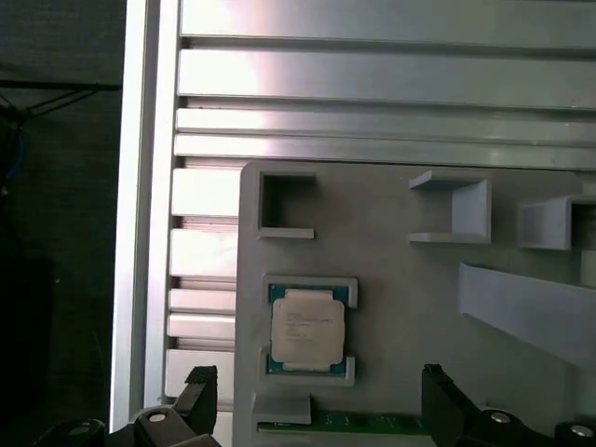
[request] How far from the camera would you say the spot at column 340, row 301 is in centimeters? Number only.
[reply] 22.1
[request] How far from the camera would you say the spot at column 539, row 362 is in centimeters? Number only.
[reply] 23.2
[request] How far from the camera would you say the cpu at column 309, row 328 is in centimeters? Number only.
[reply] 21.9
